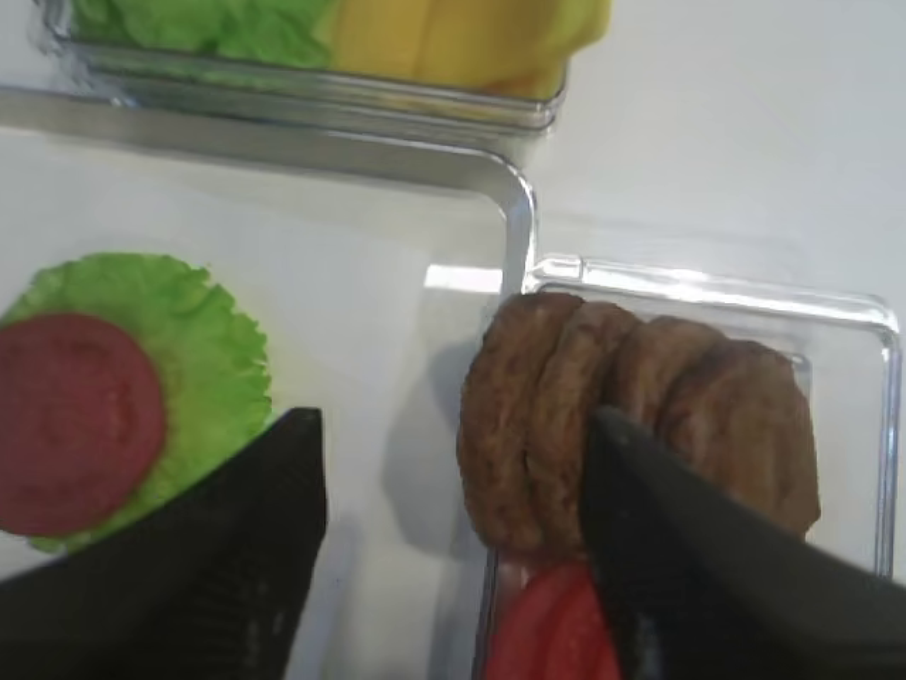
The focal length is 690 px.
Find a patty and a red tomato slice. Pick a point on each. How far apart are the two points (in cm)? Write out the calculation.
Patty: pixel (524, 333), depth ≈ 21.9 cm
Red tomato slice: pixel (517, 638), depth ≈ 22.8 cm
Gap across the image ≈ 10.0 cm
Depth gap = 22.8 − 21.9 = 0.9 cm
Total distance = √(gap across the image² + depth gap²) = √(10.0² + 0.9²) = 10.0 cm
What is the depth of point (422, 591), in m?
0.276
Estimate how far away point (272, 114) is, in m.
0.282
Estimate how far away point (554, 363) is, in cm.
22.4
